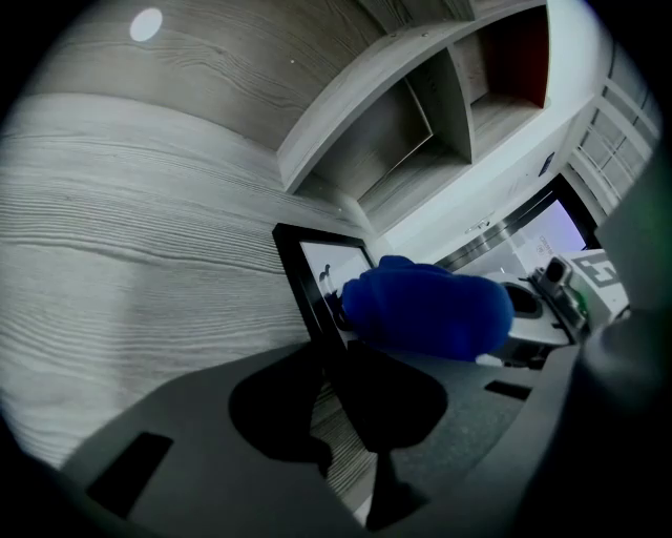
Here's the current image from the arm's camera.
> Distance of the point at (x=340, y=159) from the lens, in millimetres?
299 millimetres
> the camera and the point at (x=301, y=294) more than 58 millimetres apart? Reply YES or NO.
YES
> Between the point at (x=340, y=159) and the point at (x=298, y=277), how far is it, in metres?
0.302 metres
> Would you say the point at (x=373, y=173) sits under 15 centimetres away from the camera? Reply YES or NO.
NO
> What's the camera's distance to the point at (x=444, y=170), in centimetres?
27.1 centimetres
